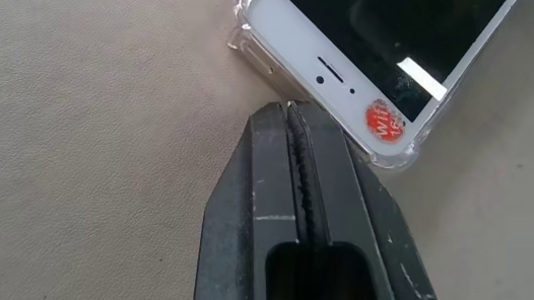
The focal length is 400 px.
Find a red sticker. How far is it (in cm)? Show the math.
Pixel: (385, 124)
Edges: (368, 107), (399, 137)
Size in the image = √((399 − 368)² + (137 − 107)²) = 43 px
Actual size ≈ 1.2 cm
Distance = focal length × actual size ÷ size in the image = 400 × 1.2 ÷ 43 = 11.2 cm
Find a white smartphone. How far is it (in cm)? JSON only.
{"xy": [383, 12], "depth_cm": 11.9}
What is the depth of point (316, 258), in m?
0.059
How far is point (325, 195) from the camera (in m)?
0.062
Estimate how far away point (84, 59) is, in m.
0.101
